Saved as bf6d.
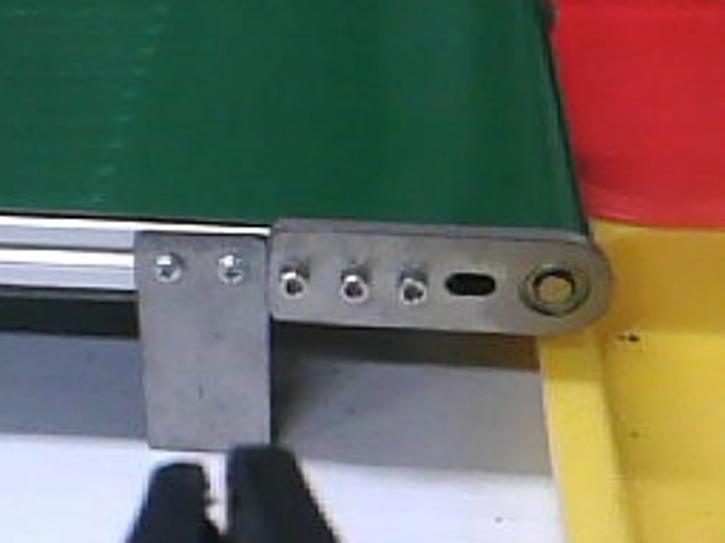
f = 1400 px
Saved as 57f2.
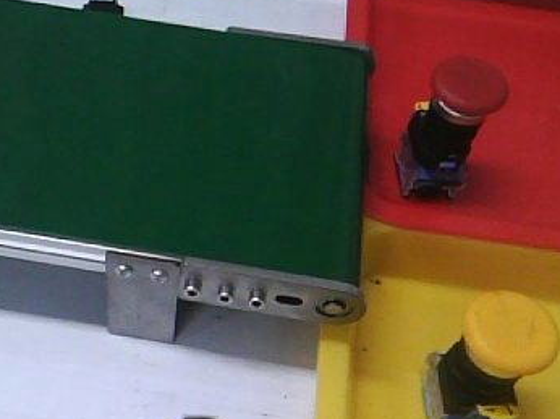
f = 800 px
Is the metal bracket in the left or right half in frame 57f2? Left.
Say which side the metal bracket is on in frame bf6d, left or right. Left.
